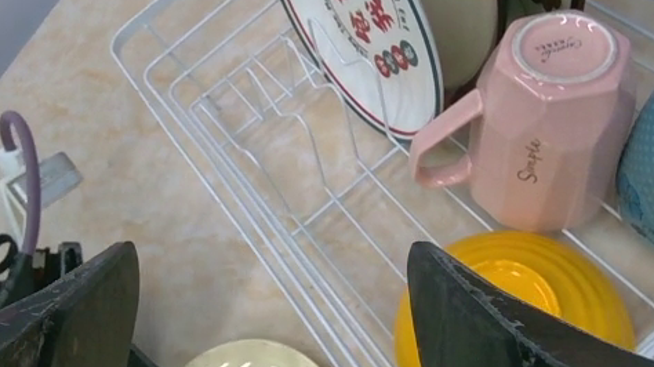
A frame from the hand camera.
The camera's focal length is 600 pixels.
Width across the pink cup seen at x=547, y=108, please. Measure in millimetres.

81 millimetres

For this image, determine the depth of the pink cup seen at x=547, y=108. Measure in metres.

0.281 metres

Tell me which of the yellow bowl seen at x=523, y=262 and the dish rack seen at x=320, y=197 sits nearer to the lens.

The yellow bowl

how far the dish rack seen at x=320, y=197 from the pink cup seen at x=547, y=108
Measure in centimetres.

20.9 centimetres

